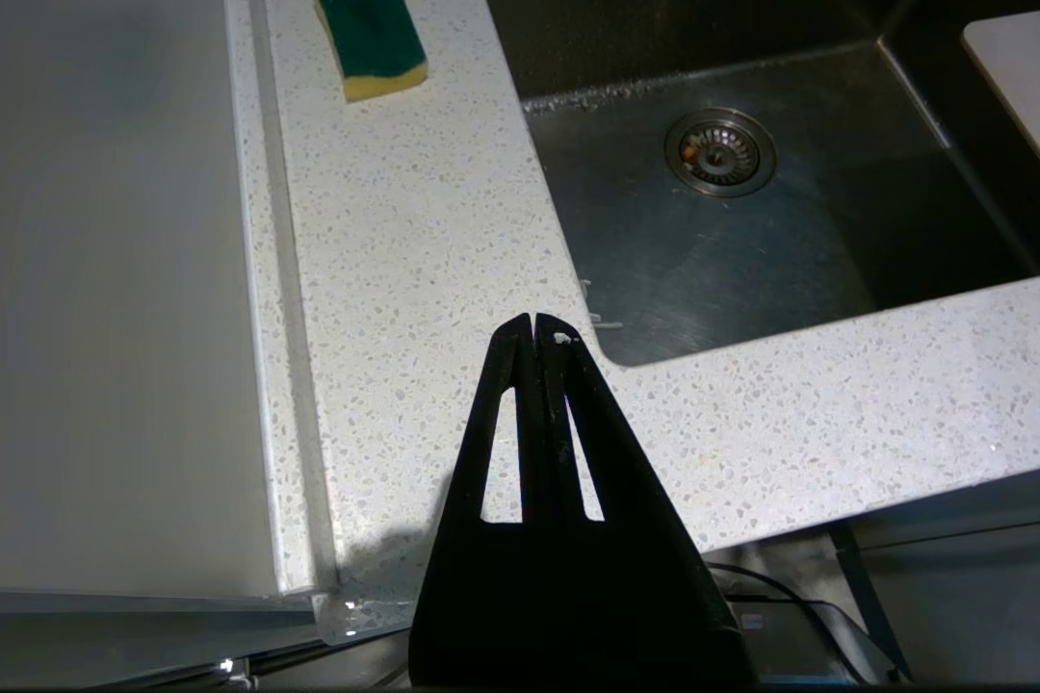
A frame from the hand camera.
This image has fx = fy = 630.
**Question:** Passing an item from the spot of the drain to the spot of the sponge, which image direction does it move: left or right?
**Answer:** left

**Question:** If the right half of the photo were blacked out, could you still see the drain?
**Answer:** no

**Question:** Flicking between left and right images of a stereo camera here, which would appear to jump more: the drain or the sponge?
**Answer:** the sponge

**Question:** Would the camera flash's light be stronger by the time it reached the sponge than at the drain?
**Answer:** yes

